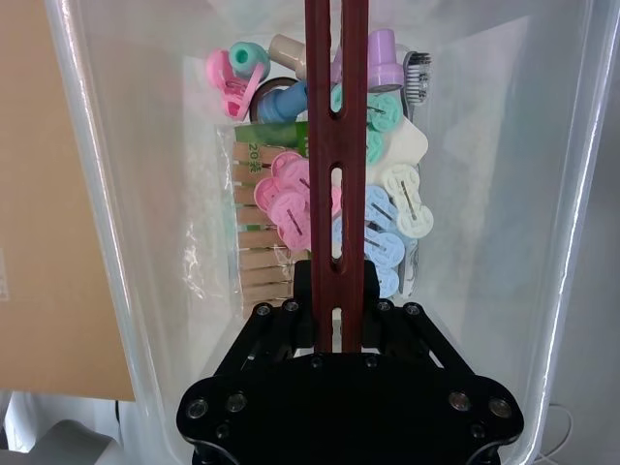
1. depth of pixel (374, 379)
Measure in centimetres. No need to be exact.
12 centimetres, roughly.
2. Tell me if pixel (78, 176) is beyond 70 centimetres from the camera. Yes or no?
No.
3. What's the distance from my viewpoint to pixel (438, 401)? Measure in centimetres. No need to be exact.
Pixel (438, 401) sits about 11 centimetres away.
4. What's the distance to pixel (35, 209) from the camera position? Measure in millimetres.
Approximately 431 millimetres.
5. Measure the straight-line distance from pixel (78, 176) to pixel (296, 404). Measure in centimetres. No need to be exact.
They're about 41 centimetres apart.
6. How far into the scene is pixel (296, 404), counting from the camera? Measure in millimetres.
The camera is 109 millimetres from pixel (296, 404).
